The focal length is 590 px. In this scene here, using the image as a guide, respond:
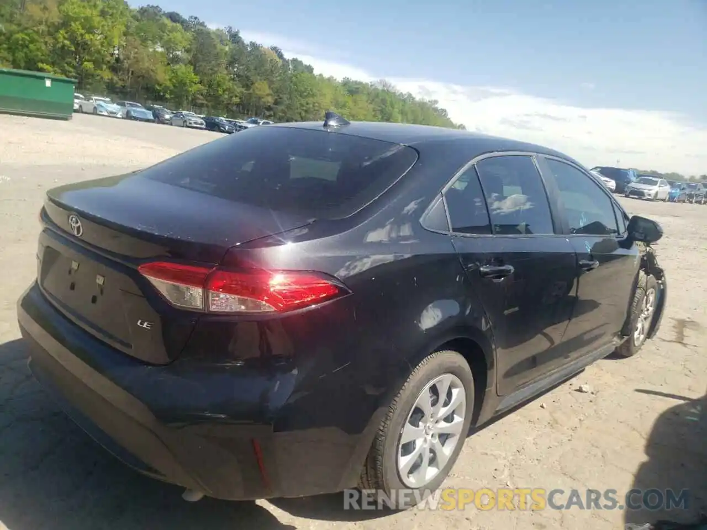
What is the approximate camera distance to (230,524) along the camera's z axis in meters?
2.54

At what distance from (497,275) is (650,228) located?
7.01 feet

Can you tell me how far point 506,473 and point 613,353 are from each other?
257 cm

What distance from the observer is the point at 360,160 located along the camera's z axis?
2887 millimetres

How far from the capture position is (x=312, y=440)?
220 centimetres

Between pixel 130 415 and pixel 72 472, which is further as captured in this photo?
pixel 72 472

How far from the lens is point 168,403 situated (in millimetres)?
2084

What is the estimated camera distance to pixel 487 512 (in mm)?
2887

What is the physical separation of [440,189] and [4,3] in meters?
75.7

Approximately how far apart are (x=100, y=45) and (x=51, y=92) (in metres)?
42.7

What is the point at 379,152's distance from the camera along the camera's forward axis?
2.94m

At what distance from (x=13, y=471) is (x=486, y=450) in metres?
2.43

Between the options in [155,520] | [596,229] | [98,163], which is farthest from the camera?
[98,163]

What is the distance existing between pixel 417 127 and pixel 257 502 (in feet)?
7.33

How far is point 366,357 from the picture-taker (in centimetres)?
231

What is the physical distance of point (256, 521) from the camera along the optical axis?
2.57m

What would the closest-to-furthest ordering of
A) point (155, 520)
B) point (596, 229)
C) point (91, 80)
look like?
point (155, 520)
point (596, 229)
point (91, 80)

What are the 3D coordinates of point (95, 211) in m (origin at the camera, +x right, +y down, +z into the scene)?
(-1.08, -0.22, 2.46)

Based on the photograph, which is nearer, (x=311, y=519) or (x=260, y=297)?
(x=260, y=297)

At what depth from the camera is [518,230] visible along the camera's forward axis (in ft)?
10.8

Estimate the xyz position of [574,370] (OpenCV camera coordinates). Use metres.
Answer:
(1.47, 0.71, 3.94)

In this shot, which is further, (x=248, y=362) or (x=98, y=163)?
(x=98, y=163)

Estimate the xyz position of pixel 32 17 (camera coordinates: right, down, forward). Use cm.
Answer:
(-3282, -2530, 6047)
